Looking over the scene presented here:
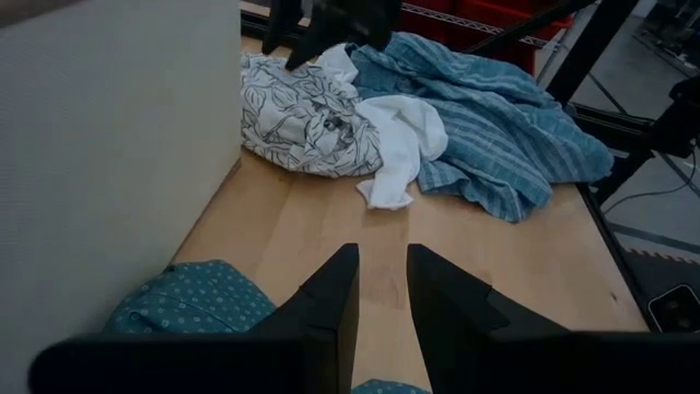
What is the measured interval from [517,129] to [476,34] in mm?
1665

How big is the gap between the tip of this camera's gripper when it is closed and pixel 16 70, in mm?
142

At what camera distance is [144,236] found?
233 millimetres

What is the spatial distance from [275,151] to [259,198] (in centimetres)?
5.5

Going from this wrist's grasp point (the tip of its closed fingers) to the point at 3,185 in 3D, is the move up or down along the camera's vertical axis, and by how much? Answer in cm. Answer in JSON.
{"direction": "up", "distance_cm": 2.4}

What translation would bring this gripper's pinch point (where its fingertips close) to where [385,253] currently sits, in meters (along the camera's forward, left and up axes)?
(0.230, -0.021, -0.032)

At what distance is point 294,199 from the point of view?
14.33 inches

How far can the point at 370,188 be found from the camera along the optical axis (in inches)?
15.69

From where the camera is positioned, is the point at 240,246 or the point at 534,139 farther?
the point at 534,139

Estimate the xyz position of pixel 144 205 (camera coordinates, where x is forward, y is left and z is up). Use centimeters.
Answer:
(22.3, 13.2, -0.3)

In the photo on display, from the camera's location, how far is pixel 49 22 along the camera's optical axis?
0.13m

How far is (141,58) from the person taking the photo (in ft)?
0.60

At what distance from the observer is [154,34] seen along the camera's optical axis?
0.19 m

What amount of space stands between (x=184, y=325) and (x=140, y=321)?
31mm

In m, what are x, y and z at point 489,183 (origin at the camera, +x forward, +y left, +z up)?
(0.424, -0.164, 0.021)

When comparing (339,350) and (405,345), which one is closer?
(339,350)

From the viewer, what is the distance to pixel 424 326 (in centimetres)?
8.9

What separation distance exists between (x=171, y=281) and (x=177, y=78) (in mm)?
132

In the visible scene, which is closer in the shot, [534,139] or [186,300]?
[186,300]

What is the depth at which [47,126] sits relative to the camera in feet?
0.46

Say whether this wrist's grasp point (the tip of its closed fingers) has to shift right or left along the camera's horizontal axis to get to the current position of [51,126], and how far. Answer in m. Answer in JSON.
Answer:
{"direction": "left", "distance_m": 0.131}

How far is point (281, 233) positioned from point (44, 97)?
21.3 centimetres

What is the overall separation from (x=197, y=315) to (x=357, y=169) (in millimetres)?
234

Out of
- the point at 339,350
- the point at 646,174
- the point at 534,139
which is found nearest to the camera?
the point at 339,350

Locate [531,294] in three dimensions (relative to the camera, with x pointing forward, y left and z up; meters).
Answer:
(0.344, -0.174, -0.092)

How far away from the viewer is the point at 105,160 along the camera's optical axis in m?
0.18

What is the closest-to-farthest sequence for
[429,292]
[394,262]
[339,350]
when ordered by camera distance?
[339,350] < [429,292] < [394,262]
